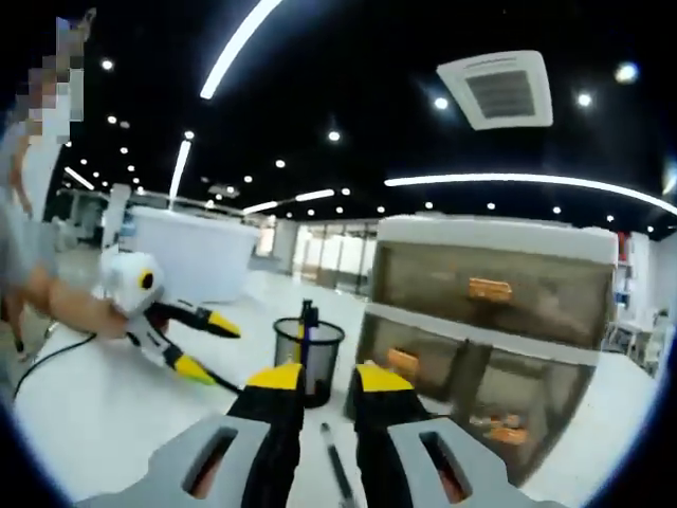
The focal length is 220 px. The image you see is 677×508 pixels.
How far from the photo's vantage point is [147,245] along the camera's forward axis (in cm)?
43.0

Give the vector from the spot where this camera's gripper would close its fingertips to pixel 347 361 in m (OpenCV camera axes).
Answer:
(0.018, 0.131, 0.267)

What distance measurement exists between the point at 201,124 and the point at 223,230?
3.237 m

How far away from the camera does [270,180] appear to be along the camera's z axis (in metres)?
4.469

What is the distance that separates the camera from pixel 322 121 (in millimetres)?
2445

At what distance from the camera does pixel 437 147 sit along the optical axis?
8.049ft

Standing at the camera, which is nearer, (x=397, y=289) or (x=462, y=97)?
(x=397, y=289)

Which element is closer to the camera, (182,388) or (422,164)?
(182,388)

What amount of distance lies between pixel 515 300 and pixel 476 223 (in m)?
0.064

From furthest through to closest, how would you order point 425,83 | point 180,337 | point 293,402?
point 425,83 > point 180,337 > point 293,402

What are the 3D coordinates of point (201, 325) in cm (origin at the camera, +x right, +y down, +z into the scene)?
(-16.6, 8.0, 24.3)

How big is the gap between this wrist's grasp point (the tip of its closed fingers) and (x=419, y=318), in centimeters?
7.4

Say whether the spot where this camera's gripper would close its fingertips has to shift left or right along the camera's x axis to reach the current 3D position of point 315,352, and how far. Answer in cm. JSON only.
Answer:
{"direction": "left", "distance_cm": 2.9}

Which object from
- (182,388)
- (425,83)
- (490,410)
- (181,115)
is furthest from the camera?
(181,115)

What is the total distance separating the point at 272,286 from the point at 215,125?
2.952m

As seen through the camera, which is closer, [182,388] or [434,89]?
[182,388]

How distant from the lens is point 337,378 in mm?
324

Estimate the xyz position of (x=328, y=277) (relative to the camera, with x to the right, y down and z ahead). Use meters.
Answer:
(-0.092, 0.377, 5.494)

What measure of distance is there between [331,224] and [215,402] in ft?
17.782

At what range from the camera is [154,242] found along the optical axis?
17.43 inches

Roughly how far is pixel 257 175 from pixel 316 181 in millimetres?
1264

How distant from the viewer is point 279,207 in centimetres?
531.0

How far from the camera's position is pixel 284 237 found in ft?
17.974

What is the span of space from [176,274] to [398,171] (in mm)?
3613

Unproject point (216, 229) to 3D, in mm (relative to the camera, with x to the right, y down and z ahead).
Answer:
(-311, -90, 543)

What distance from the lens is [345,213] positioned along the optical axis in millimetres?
5490

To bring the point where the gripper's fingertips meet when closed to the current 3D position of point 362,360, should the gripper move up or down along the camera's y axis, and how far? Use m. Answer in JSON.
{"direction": "down", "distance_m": 0.043}
